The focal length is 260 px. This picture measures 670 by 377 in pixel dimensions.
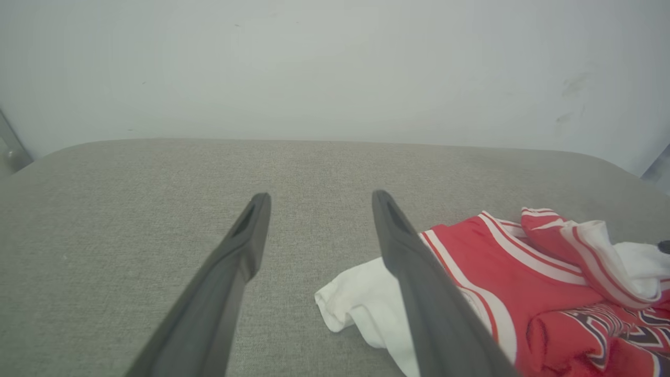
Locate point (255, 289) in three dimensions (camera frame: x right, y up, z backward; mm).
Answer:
(-64, -90, -210)

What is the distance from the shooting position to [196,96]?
0.560m

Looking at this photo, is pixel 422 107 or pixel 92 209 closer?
pixel 92 209

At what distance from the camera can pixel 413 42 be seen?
0.549m

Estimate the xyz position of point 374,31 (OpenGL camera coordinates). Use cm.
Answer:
(8.6, 30.9, -52.9)

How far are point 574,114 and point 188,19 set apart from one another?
991mm

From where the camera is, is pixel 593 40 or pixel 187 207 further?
pixel 593 40

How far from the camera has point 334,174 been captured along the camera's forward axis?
14.17 inches

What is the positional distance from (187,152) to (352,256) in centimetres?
30.9

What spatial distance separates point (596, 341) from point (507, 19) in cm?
63.9

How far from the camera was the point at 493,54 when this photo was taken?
58.2 cm

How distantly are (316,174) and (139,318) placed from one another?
23.8 centimetres

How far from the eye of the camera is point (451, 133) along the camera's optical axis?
0.686 meters

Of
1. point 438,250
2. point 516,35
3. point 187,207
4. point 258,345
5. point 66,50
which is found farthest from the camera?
point 516,35

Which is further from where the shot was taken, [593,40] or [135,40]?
[593,40]

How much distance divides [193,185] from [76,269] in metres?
0.137

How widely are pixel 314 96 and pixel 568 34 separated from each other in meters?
0.617

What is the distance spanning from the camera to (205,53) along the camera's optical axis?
517 mm

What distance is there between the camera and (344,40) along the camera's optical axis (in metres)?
0.532

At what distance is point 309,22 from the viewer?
50.8 centimetres

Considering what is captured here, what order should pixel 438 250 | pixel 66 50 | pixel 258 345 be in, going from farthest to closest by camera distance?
pixel 66 50 → pixel 438 250 → pixel 258 345

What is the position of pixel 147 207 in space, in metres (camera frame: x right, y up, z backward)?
(-0.203, -0.030, -0.277)

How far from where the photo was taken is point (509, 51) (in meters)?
0.581
